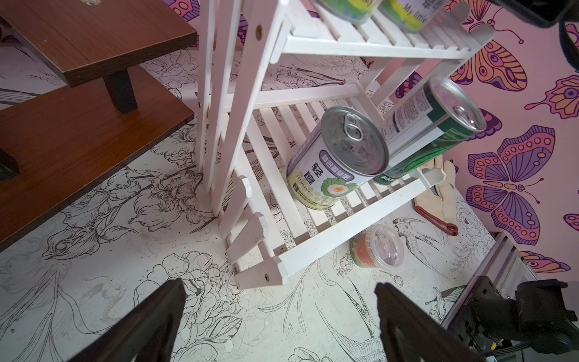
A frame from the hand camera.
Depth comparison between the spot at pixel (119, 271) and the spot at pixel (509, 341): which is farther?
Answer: the spot at pixel (509, 341)
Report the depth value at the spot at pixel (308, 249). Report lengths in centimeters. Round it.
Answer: 20 cm
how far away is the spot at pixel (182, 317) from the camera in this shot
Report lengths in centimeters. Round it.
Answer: 26 cm
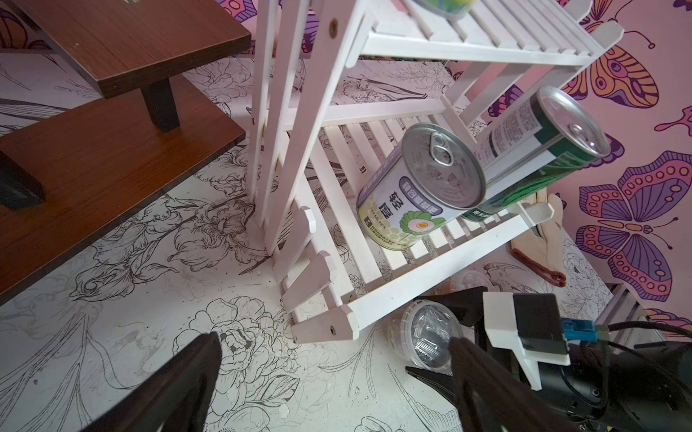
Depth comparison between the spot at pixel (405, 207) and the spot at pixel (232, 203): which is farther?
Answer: the spot at pixel (232, 203)
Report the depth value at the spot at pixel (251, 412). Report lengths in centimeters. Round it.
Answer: 25 cm
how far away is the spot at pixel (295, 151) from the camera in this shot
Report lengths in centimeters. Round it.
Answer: 17 cm
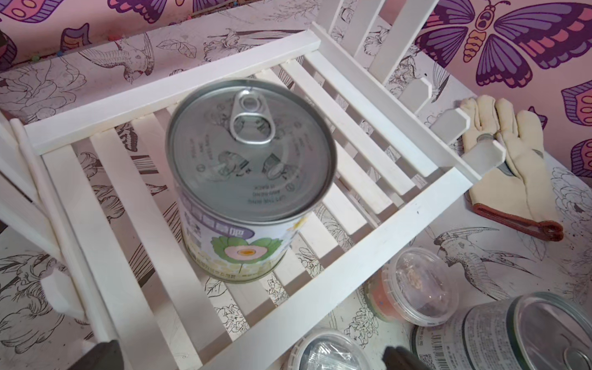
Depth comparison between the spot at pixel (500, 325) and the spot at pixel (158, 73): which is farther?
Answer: the spot at pixel (158, 73)
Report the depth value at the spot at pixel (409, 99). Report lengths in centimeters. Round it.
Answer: 27 cm
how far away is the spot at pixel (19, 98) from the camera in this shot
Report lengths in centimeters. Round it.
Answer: 32 cm
